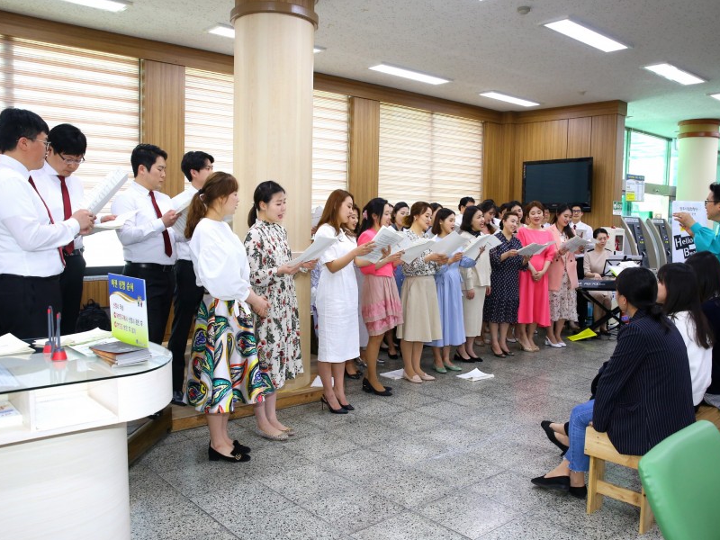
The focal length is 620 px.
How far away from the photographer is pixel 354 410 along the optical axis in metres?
4.54

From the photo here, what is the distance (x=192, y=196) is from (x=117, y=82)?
362 centimetres

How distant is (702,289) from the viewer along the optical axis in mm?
3382

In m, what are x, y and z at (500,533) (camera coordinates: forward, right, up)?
(2.76, 0.64, -1.19)

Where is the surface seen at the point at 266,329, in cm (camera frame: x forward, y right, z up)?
(381, -58, -37)

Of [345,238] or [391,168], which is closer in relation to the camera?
[345,238]

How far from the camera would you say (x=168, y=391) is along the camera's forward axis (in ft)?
6.85

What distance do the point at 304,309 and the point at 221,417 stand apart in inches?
59.3

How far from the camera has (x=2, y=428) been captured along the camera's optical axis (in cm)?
178

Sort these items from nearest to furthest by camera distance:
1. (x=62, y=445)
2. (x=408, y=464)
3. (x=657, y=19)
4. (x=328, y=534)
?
1. (x=62, y=445)
2. (x=328, y=534)
3. (x=408, y=464)
4. (x=657, y=19)

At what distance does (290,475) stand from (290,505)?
1.18 feet

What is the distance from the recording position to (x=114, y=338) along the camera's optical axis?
228 cm

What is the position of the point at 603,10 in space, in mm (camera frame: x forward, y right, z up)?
(5742, 2272, 2422)

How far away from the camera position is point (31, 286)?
2881 millimetres

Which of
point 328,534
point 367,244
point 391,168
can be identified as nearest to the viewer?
point 328,534

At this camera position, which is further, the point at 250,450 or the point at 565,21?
the point at 565,21

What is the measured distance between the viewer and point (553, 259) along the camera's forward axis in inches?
270

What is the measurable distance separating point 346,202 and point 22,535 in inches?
118

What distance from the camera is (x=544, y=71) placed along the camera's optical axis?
26.5 ft

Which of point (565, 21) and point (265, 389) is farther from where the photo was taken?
point (565, 21)

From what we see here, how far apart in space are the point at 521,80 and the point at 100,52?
5405 millimetres

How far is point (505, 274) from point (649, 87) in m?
4.49

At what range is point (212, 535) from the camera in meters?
2.72
